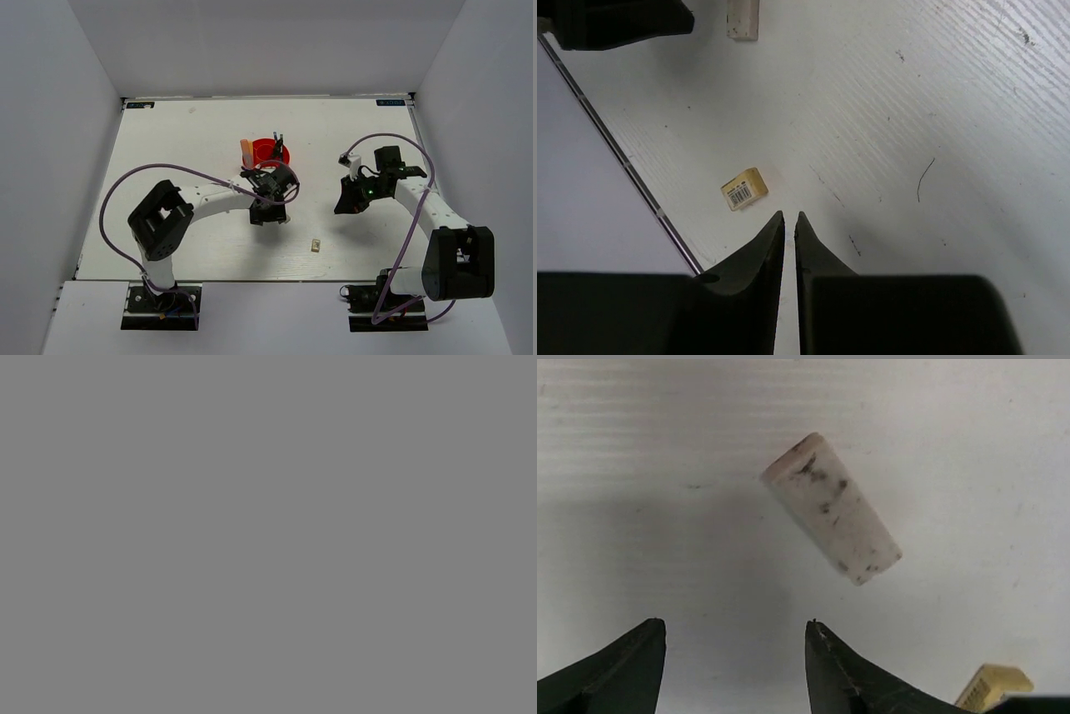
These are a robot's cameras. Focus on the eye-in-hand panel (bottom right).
Input: Say whether the eraser block at (832, 523) is left of the gripper.
A. No
B. Yes
Output: A
Input: Give the along-axis distance from the fingertip plane to the eraser block at (832, 523). (Unit: m)
Output: 0.024 m
